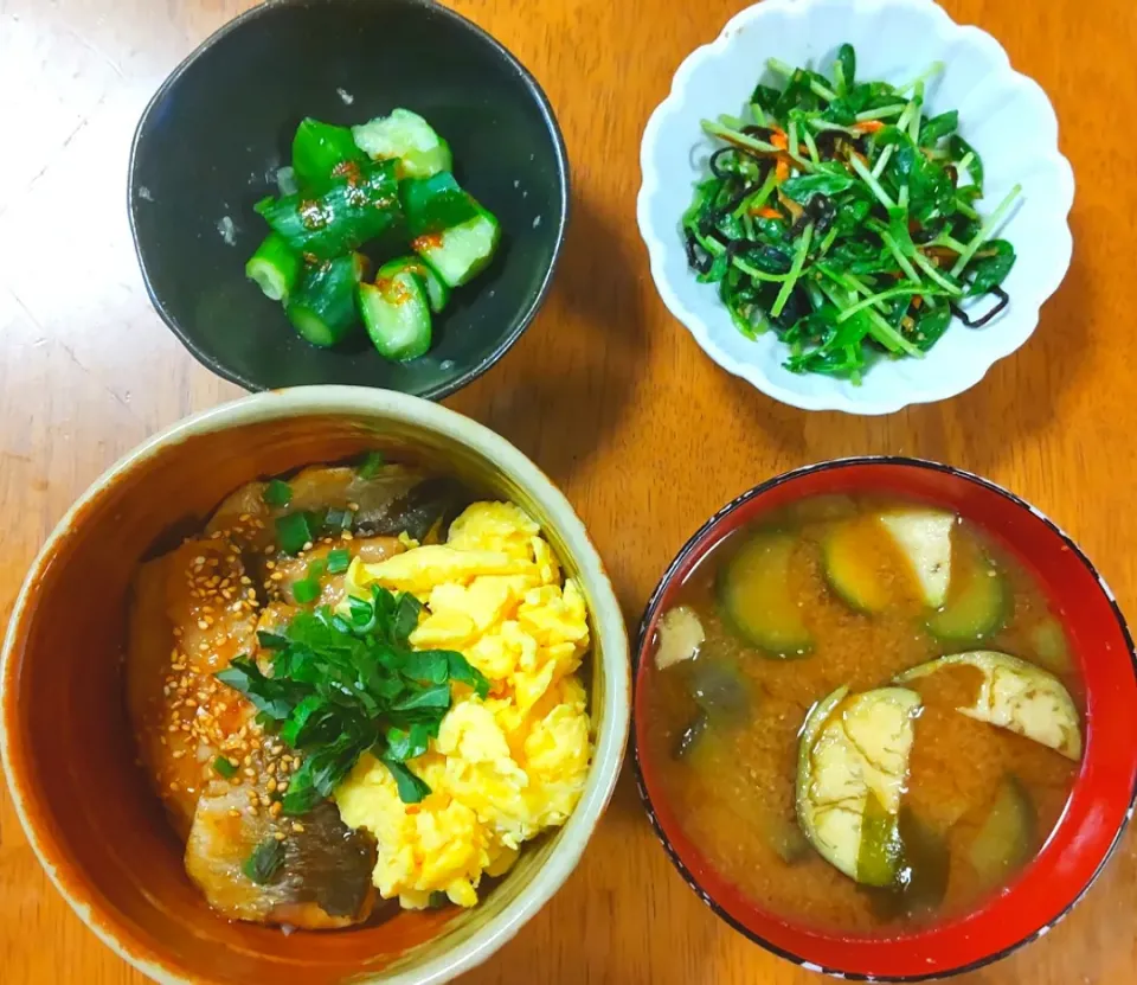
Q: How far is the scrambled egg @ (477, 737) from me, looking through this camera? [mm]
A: about 363 millimetres
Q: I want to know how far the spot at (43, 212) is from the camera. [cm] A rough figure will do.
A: about 44 centimetres
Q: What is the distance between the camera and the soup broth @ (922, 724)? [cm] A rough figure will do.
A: about 41 centimetres
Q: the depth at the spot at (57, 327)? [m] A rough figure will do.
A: about 0.44 metres
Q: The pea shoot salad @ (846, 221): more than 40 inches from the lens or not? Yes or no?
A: no
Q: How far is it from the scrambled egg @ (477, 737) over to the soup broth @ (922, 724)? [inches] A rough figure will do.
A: about 5 inches
